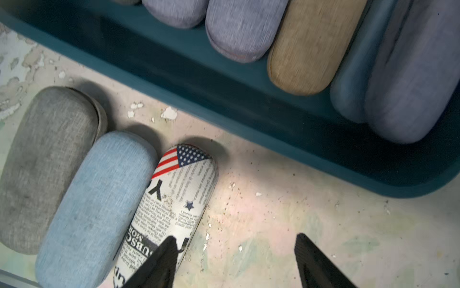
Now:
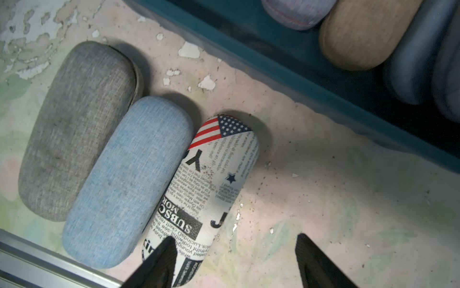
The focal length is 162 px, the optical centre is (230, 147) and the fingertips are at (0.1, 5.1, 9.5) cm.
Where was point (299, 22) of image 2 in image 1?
[243, 57]
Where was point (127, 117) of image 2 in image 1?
[90, 154]
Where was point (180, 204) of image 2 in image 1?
[144, 232]
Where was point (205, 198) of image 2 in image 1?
[166, 226]
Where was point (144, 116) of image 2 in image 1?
[105, 152]
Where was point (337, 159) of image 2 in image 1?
[297, 176]
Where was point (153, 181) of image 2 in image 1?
[116, 213]
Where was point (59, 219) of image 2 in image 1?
[32, 253]
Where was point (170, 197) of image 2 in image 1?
[135, 225]
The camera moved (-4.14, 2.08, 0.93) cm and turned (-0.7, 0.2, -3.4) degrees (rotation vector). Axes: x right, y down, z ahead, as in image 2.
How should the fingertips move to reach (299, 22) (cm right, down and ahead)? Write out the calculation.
Same point in image 1: (243, 57)
Lens distortion: small
Corrected for the turn = (243, 57) rotated by (0.7, -0.2, 3.4) degrees = (248, 55)
Disparity in x = 248 - 299 = -51 px
Pixels from centre = 248 - 230 = 18 px
Depth = (focal length * move right - pixels from centre * move ahead) / disparity = (162 * (-4.14) - 18 * 0.93) / (-51) = (-670.68 - 16.74) / (-51) = -687.42 / (-51) = 13.5 cm
Right of the camera ≈ 5.7 cm
Down from the camera ≈ -9.8 cm
From the fingertips = (right, down, depth) - fingertips = (5.7, -9.8, 13.5) - (0.1, 5.1, 9.5) = (5.6, -14.9, 4.0) cm
Is that point where the fingertips would close? no
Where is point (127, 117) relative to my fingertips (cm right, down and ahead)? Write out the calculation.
Same point in image 1: (90, 154)
Lens distortion: small
Corrected for the turn = (90, 154) rotated by (0.7, -0.2, 3.4) degrees = (89, 144)
Disparity in x = 89 - 127 = -38 px
Pixels from centre = 89 - 230 = -141 px
Depth = (focal length * move right - pixels from centre * move ahead) / disparity = (162 * (-4.14) - (-141) * 0.93) / (-38) = (-670.68 - (-131.13)) / (-38) = -539.55 / (-38) = 14.2 cm
Right of the camera = (x - centre x) * depth / focal length = (127 - 230) * 14.2 / 162 = -9.0 cm
Down from the camera = (y - centre y) * depth / focal length = (117 - 147) * 14.2 / 162 = -2.6 cm
From the fingertips = (right, down, depth) - fingertips = (-9.0, -2.6, 14.2) - (0.1, 5.1, 9.5) = (-9.1, -7.7, 4.7) cm
Is that point where the fingertips would close? no
